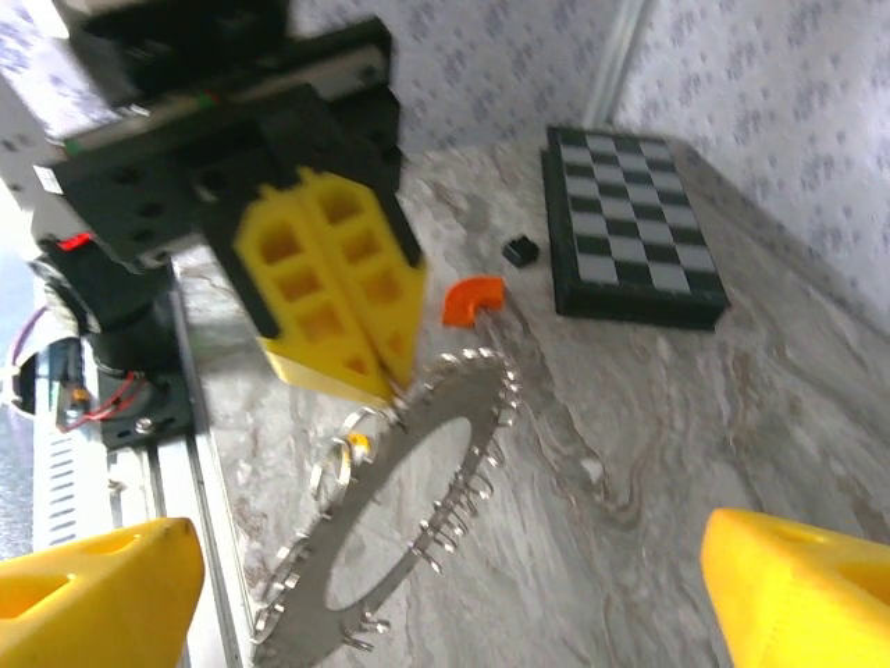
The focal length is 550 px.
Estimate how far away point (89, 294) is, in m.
0.393
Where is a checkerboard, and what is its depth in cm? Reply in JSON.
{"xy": [632, 258], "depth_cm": 60.9}
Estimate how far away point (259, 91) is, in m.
0.151
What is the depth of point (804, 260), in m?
0.709
